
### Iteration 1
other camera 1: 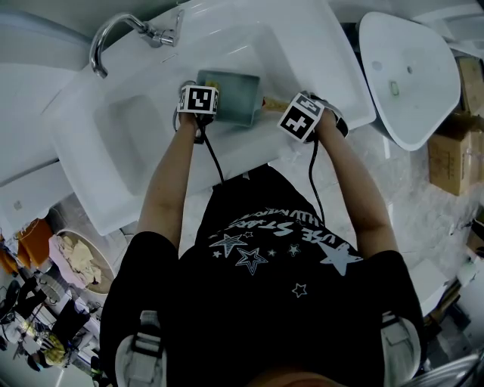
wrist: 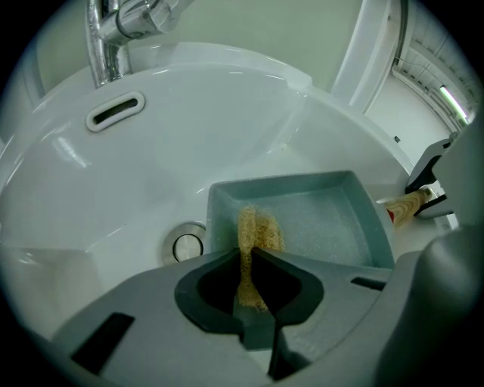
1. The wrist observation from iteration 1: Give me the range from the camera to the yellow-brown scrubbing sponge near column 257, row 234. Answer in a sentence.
The scene depth at the yellow-brown scrubbing sponge near column 257, row 234 is 11.1 cm.

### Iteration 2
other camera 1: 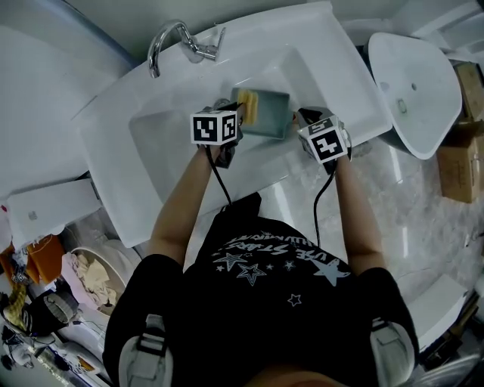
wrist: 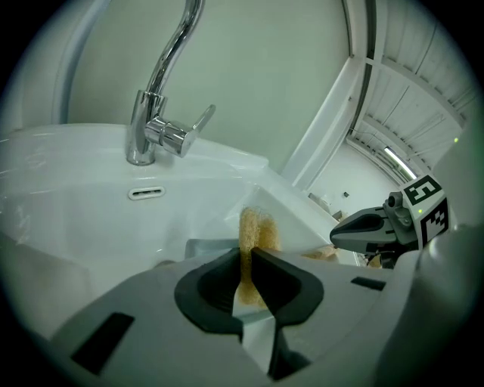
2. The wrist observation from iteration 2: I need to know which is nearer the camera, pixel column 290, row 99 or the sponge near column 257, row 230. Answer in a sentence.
Between pixel column 290, row 99 and the sponge near column 257, row 230, the lens is nearest to the sponge near column 257, row 230.
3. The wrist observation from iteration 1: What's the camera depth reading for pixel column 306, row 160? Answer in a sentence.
The distance between the lens and pixel column 306, row 160 is 21.1 cm.
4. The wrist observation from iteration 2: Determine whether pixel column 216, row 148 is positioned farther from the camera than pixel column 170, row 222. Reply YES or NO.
YES.
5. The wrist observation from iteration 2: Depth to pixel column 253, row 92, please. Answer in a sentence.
The scene depth at pixel column 253, row 92 is 40.7 cm.
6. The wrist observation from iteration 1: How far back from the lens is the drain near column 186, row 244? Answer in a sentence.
Seen from the camera, the drain near column 186, row 244 lies at a depth of 11.9 cm.
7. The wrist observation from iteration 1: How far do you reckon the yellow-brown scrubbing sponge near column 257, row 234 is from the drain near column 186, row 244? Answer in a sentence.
A straight line from the yellow-brown scrubbing sponge near column 257, row 234 to the drain near column 186, row 244 would be 8.3 cm long.
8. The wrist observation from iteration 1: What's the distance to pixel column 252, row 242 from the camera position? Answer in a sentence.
Along the camera's viewing axis, pixel column 252, row 242 is 10.4 cm out.
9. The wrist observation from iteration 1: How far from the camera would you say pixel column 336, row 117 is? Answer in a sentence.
The scene depth at pixel column 336, row 117 is 15.5 cm.
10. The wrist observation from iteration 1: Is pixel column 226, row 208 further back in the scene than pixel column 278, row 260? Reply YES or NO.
YES.
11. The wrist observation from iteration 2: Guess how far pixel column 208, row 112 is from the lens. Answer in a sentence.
Looking through the camera, pixel column 208, row 112 is about 15.7 cm away.
